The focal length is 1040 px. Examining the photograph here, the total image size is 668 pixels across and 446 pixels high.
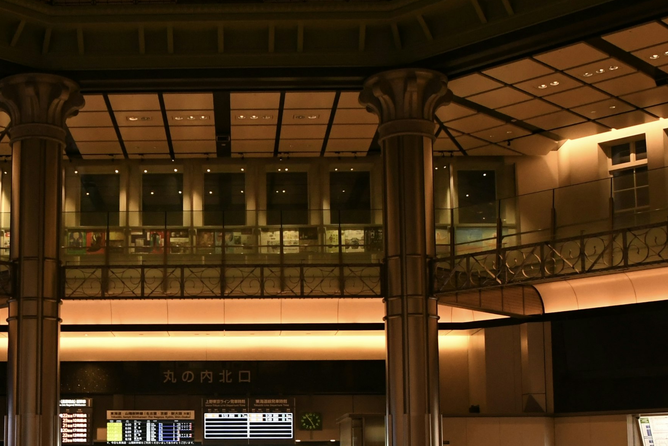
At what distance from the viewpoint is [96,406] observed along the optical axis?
30.7m

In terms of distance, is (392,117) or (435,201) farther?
(435,201)

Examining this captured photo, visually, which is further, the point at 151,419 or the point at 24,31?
the point at 151,419

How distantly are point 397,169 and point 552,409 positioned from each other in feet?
29.8

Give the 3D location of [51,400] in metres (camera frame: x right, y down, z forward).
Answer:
(-6.63, 4.15, 23.61)

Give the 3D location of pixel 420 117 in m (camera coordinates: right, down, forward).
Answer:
(2.00, -2.48, 25.49)

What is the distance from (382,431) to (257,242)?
632 centimetres

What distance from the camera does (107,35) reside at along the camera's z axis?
25050 mm

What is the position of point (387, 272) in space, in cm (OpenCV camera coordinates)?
(125, 118, 2505)

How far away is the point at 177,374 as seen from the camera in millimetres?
31080

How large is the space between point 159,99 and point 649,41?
11.6 metres

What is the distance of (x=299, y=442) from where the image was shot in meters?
31.0

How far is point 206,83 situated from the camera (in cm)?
2552

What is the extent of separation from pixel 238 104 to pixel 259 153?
469 cm

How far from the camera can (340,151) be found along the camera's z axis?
1267 inches

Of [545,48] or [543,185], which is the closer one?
[545,48]

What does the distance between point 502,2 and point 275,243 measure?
30.5 feet

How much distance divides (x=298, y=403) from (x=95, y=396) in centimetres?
619

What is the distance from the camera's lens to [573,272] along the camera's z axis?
2590cm

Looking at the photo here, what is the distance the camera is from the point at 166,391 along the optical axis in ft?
101

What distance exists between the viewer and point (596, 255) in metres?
27.8
